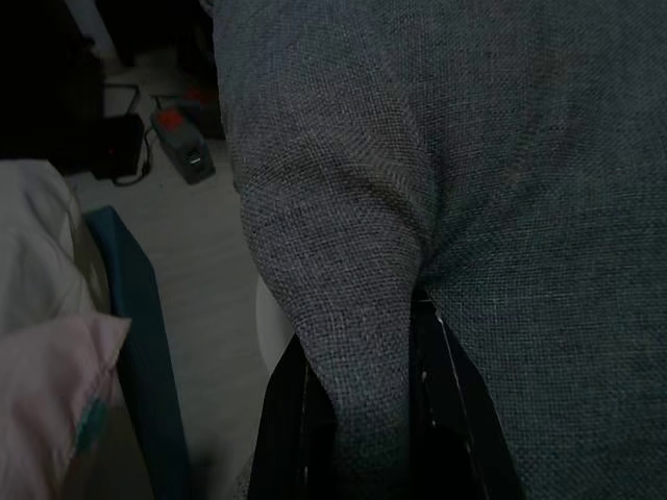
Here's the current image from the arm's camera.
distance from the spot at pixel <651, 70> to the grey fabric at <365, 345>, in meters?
~0.111 meters
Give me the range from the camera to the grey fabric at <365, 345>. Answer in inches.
~2.8 inches
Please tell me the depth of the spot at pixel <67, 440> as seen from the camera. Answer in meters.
~0.253 meters
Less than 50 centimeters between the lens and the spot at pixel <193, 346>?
No
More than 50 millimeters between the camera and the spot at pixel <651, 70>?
Yes
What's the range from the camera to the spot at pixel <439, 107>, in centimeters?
~10.1 centimeters
